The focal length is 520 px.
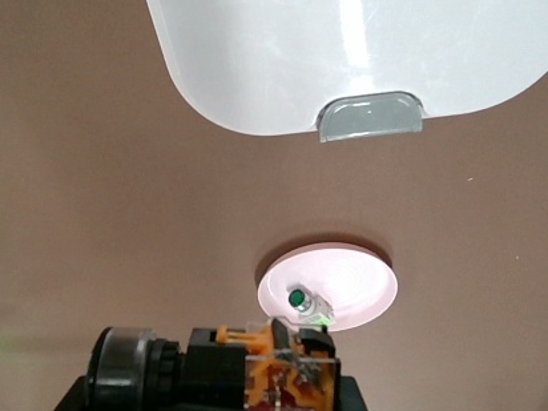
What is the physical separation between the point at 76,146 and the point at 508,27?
1.350 ft

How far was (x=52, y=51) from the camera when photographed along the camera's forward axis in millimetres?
454

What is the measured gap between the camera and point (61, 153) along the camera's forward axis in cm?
53.5

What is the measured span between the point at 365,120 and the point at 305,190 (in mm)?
259

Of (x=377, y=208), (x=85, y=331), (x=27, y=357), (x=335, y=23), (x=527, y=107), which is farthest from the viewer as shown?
(x=27, y=357)

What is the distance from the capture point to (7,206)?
0.586 m

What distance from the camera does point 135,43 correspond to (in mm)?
452

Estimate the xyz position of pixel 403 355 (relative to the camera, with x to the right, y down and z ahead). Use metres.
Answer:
(0.211, 0.246, 0.845)

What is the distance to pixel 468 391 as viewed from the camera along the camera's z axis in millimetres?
938

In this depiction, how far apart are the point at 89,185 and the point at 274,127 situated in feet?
1.017

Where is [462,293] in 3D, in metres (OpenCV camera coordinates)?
(0.261, 0.122, 0.726)

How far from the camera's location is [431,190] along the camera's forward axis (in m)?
0.589

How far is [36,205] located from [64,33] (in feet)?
0.744

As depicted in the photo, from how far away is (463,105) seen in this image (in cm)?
32.7

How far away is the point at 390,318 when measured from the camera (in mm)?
768

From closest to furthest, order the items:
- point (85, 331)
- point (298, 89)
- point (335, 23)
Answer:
point (335, 23)
point (298, 89)
point (85, 331)

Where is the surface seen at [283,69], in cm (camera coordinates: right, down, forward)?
(0.6, -8.0, 30.7)

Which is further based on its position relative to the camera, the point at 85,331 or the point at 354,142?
the point at 85,331

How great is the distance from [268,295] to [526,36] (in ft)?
1.611

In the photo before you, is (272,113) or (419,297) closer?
(272,113)

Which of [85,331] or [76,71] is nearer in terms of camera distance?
[76,71]

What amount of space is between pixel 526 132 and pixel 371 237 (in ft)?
0.675

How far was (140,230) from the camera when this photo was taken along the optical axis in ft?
2.040
